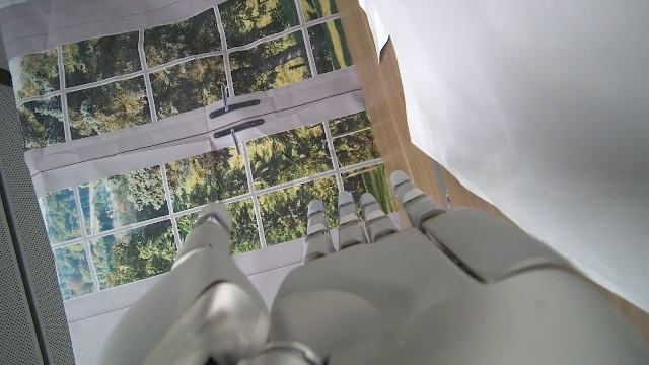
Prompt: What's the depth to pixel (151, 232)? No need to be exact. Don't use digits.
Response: Fifty-two centimetres.

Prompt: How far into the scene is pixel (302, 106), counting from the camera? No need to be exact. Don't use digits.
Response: Fifty-three centimetres.

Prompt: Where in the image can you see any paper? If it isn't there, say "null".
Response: (527, 112)

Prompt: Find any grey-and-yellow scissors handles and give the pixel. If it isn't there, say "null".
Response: null

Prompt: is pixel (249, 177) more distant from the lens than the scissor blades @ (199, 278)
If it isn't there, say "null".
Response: null

